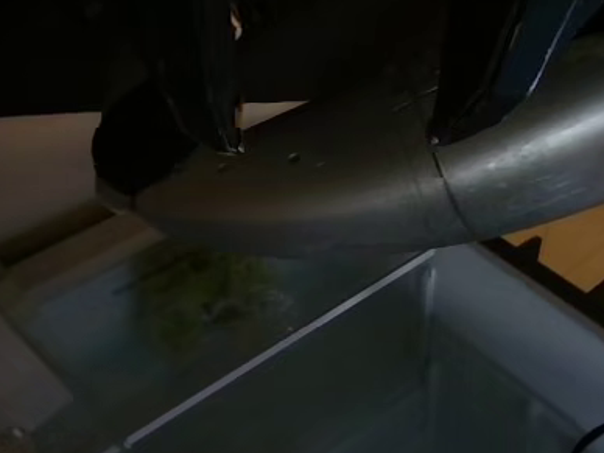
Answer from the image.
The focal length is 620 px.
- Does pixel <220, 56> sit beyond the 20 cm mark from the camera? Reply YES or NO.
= NO
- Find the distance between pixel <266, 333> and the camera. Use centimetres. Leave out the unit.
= 59.5
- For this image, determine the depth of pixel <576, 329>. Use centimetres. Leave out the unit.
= 52.7
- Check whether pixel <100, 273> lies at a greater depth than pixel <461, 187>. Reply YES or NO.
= YES
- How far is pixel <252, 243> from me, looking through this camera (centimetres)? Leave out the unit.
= 31.8
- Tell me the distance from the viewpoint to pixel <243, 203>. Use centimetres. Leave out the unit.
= 30.8
